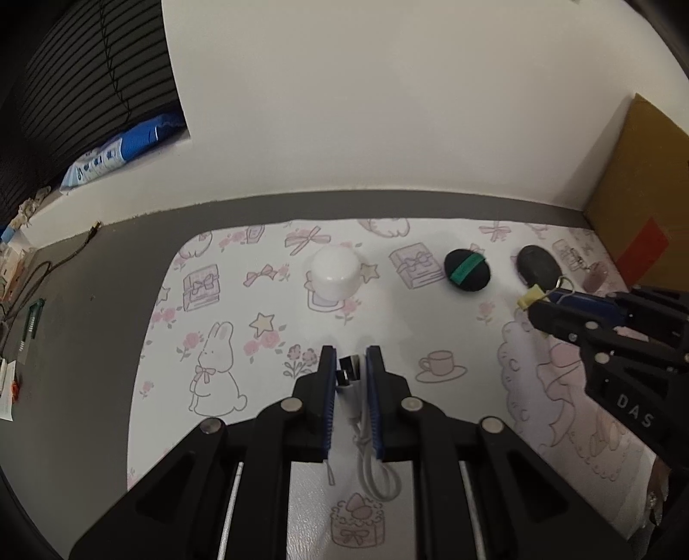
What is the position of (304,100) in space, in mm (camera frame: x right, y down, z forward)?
(-40, -159, 185)

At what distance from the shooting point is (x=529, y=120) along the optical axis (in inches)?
7.34

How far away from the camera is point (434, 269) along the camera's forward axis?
207 mm

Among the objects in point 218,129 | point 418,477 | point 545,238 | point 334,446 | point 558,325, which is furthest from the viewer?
point 545,238

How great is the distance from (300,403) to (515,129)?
297 millimetres

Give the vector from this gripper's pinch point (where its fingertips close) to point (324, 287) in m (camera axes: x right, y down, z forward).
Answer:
(-0.018, -0.033, 0.049)

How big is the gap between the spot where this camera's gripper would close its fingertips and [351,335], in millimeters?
44

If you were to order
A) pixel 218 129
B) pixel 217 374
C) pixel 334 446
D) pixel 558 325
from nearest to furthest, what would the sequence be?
pixel 558 325, pixel 334 446, pixel 217 374, pixel 218 129

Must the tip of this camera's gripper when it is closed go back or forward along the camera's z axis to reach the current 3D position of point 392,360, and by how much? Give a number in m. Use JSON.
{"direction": "forward", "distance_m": 0.034}

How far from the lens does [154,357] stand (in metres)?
0.159

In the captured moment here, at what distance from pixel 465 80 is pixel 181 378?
332 millimetres

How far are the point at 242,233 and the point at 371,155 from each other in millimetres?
146

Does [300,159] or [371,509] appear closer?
[371,509]

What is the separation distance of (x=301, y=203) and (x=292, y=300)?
4.49 inches

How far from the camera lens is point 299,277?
0.202m

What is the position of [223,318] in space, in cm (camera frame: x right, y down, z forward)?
(-9.6, 2.6, 18.1)

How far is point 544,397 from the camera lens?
141 mm

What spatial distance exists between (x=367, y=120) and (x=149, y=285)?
0.838ft

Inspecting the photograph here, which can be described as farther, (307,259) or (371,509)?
(307,259)

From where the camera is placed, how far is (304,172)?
0.250 metres

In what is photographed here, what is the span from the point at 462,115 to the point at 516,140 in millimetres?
73

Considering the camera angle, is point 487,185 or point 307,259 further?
point 487,185

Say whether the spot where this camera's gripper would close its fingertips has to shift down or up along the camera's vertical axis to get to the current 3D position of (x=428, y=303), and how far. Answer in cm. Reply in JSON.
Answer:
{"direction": "up", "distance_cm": 2.1}

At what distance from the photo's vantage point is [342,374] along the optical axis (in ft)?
0.398

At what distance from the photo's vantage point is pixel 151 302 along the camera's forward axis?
189 mm

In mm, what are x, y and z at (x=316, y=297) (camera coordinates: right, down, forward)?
(-26, 9, 192)

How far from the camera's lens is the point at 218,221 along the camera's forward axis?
244mm
